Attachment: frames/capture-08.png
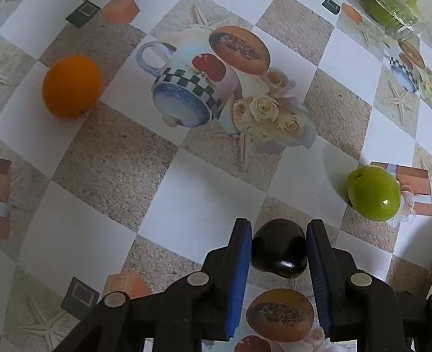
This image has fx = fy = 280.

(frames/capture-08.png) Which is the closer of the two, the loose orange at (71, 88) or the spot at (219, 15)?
Going with the loose orange at (71, 88).

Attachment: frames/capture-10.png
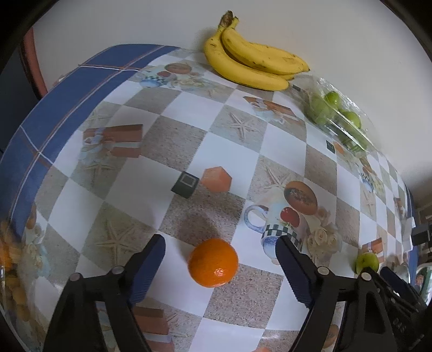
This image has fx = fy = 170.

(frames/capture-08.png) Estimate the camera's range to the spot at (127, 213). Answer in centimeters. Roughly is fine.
Estimated at 16 centimetres.

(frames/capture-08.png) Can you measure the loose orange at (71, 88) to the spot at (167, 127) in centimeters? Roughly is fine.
Roughly 7 centimetres.

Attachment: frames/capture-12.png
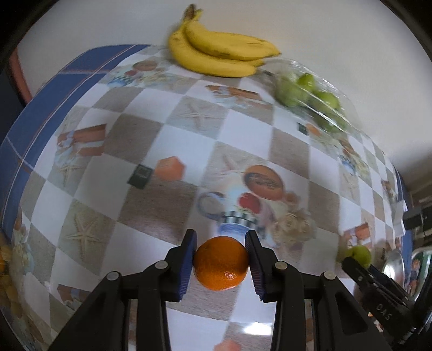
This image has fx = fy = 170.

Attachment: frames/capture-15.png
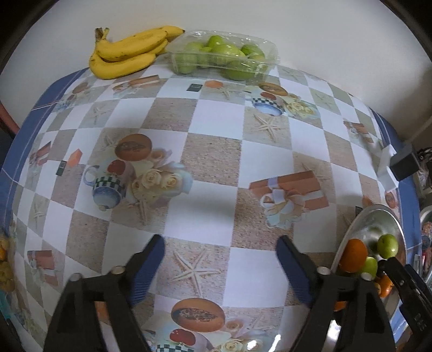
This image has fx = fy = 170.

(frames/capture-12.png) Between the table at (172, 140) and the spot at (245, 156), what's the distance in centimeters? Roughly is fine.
I'd say 9 centimetres.

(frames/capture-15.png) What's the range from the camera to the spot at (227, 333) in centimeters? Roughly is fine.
Depth: 12 centimetres.

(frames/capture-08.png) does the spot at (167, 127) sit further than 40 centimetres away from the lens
No.

